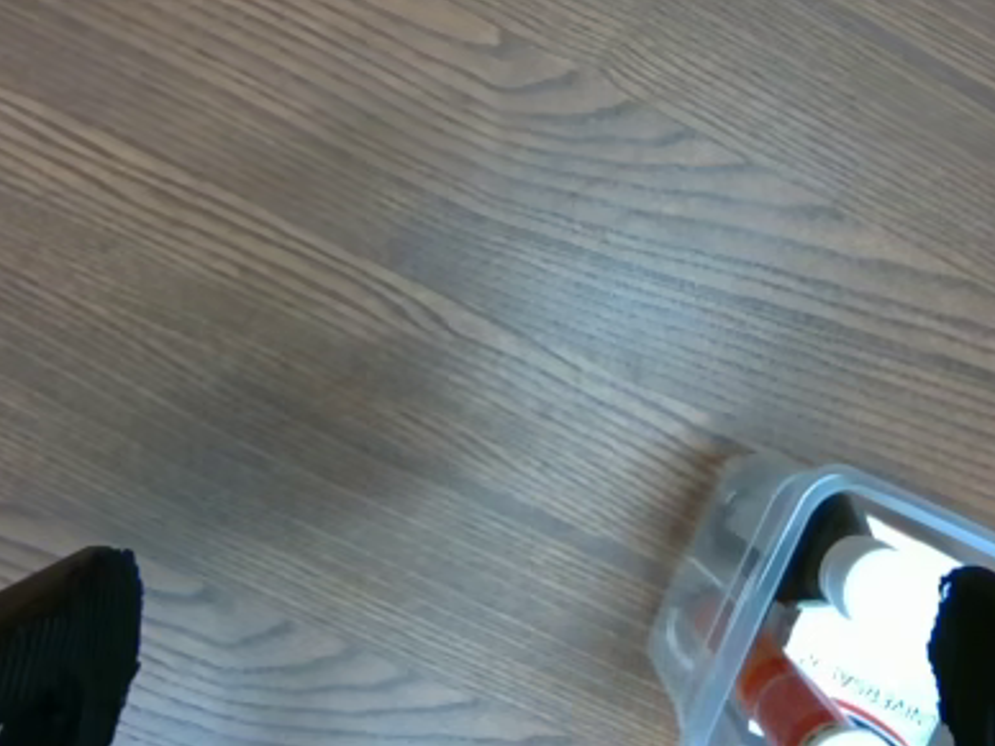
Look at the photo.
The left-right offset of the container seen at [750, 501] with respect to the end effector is 10.3 centimetres to the right.
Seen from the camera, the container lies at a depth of 39.7 centimetres.
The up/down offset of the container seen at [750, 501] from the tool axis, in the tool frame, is 18.8 centimetres down.
